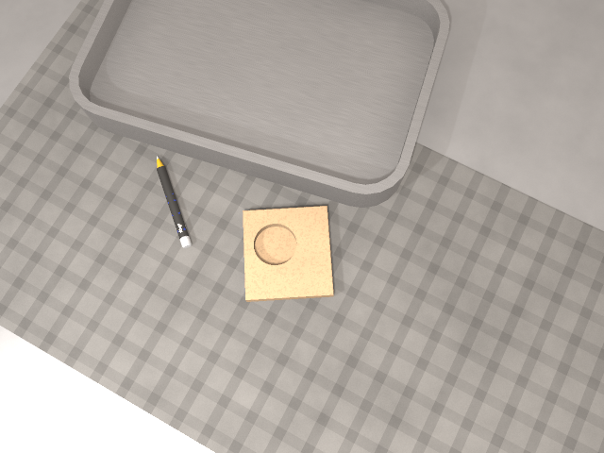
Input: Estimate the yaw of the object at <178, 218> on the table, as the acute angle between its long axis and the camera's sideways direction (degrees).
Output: 69°
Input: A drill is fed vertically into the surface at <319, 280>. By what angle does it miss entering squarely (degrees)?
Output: 0°
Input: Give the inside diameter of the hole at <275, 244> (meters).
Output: 0.037 metres
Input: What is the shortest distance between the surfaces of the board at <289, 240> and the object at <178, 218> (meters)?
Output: 0.046 metres
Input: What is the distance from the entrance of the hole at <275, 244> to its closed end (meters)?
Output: 0.009 metres
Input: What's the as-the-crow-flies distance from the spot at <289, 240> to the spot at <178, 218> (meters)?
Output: 0.098 metres
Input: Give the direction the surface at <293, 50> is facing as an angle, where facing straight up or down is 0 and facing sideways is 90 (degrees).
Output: 0°
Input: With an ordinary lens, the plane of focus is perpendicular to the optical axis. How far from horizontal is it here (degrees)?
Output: 16°
